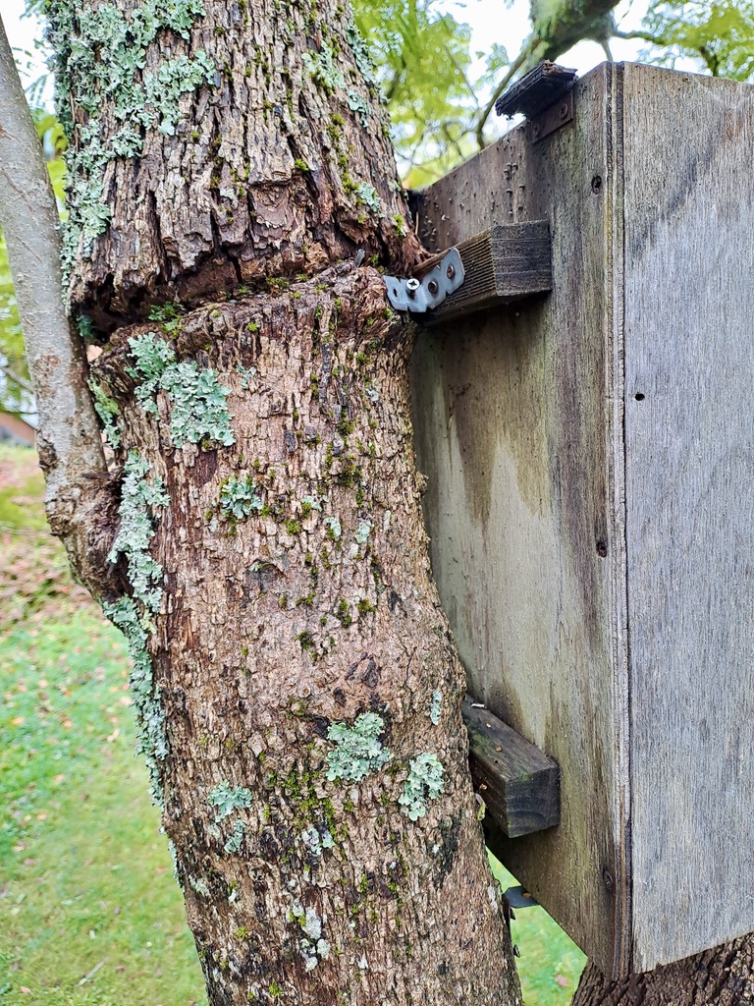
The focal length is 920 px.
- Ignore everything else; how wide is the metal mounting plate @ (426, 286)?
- 0.7 inches
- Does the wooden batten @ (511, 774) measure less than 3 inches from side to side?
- yes
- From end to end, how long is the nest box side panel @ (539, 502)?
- 17.0 inches
